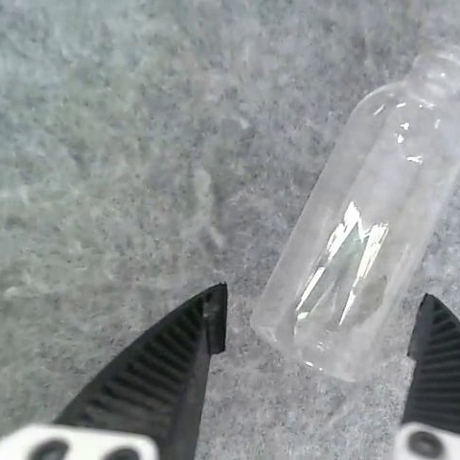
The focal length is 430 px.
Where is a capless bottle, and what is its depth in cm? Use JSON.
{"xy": [370, 220], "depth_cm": 17.3}
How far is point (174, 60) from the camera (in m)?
0.142
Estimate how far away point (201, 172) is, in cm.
14.9
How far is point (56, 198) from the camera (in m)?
0.137
